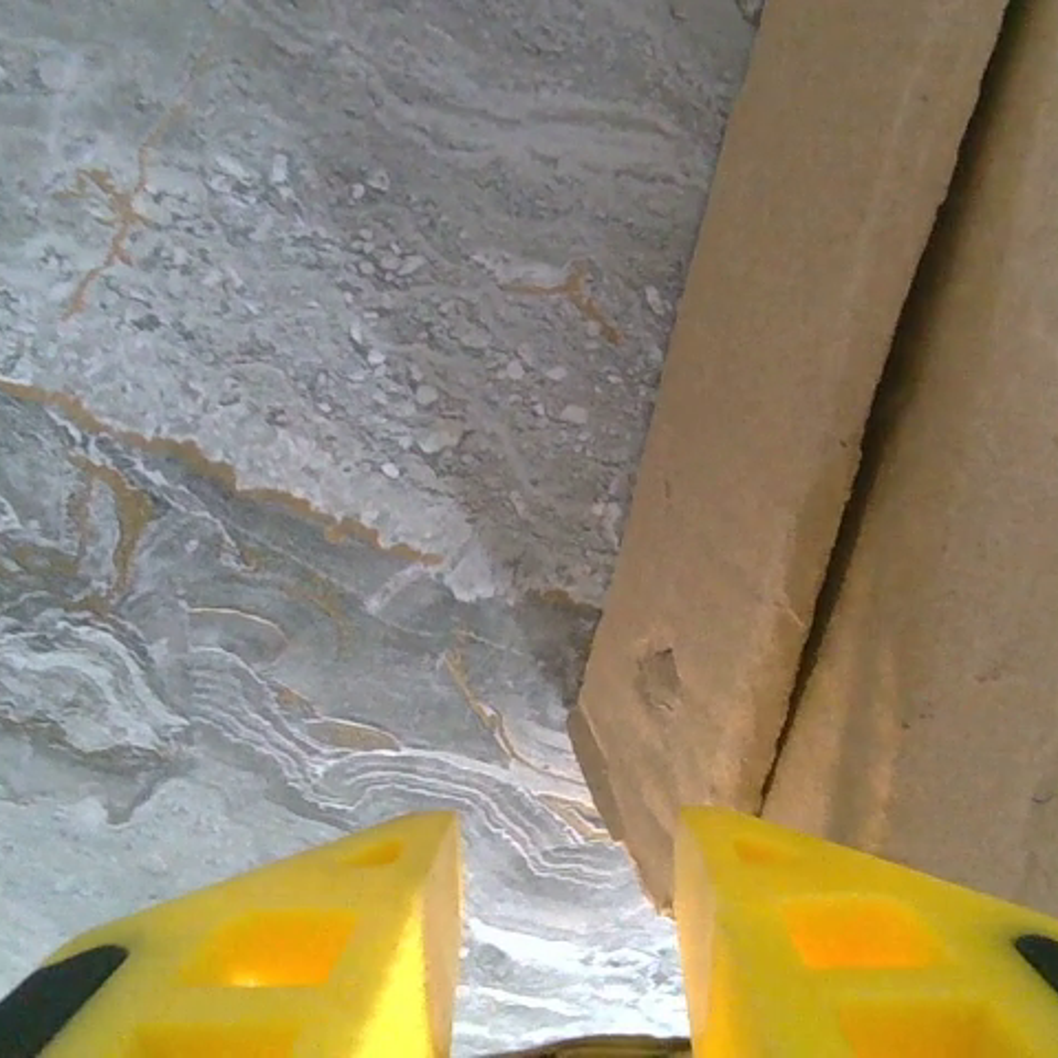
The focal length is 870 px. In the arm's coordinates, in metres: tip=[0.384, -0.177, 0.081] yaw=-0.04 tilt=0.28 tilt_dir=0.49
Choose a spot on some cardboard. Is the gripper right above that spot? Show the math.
Cardboard: at (856, 100)
Where the gripper would land: (473, 624)
Offset right in the picture ≈ 0.042 m
Offset up in the picture ≈ 0.079 m
Picture right, in the arm's axes = (cos(yaw), sin(yaw)) = (cos(-0.04), sin(-0.04)) = (0.999, -0.040)
Picture up, in the arm's axes = (-sin(yaw), cos(yaw)) = (0.040, 0.999)
Move = offset right * picture right + offset up * picture up = 0.042 * (0.999, -0.040) + 0.079 * (0.040, 0.999) = (0.045, 0.077) m
Goal = tip + move = (0.384, -0.177) + (0.045, 0.077) = (0.429, -0.100) m
Length of the move = sqrt(0.045^2 + 0.077^2) = 0.089 m
Lined up (within 0.02 m)? 0.089 >= 0.02, so no
